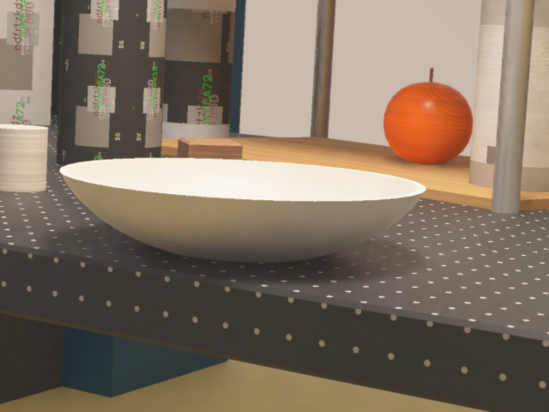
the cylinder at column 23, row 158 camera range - 752 millimeters
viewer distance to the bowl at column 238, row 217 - 522 millimeters
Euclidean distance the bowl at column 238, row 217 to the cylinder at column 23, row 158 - 263 millimeters
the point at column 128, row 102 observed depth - 841 millimeters
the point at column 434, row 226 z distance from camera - 704 millimeters
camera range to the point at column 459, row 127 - 960 millimeters
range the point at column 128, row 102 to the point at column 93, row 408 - 2226 millimeters
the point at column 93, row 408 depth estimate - 2988 millimeters
